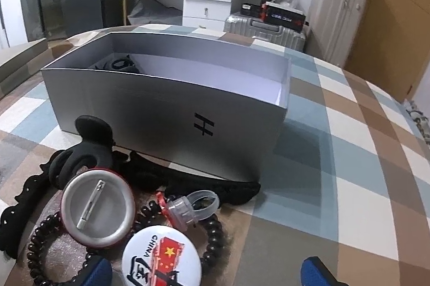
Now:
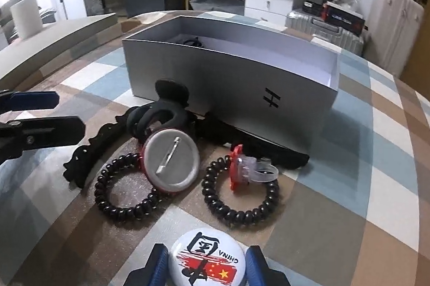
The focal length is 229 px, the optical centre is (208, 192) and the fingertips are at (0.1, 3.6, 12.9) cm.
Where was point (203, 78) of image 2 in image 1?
[128, 108]
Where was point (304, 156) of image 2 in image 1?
[255, 185]
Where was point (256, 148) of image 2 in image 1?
[194, 188]
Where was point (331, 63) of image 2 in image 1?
[278, 68]
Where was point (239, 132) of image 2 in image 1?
[173, 171]
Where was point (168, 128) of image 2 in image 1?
[88, 171]
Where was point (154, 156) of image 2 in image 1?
[73, 207]
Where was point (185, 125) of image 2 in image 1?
[111, 169]
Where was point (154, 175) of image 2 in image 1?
[76, 230]
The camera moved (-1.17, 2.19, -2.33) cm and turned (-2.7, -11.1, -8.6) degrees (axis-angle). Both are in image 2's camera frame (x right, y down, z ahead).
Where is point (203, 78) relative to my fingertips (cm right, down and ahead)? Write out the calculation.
Match in image 1: (128, 108)
Lens distortion: too large to triangulate
Depth by eye ~ 16.0 cm
Right of the camera ~ -0.4 cm
Down from the camera ~ -8.7 cm
Offset = (right, down, depth) - fingertips = (-0.4, -8.7, 16.0) - (0.1, 3.6, 12.9) = (-0.5, -12.3, 3.1) cm
Would the fingertips close on that exact spot? no
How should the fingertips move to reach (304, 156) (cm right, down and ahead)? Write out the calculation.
Match in image 1: (255, 185)
Lens distortion: too large to triangulate
Depth by eye ~ 15.7 cm
Right of the camera ~ 7.1 cm
Down from the camera ~ -2.6 cm
Offset = (right, down, depth) - fingertips = (7.1, -2.6, 15.7) - (0.1, 3.6, 12.9) = (7.0, -6.2, 2.8) cm
Would the fingertips close on that exact spot? no
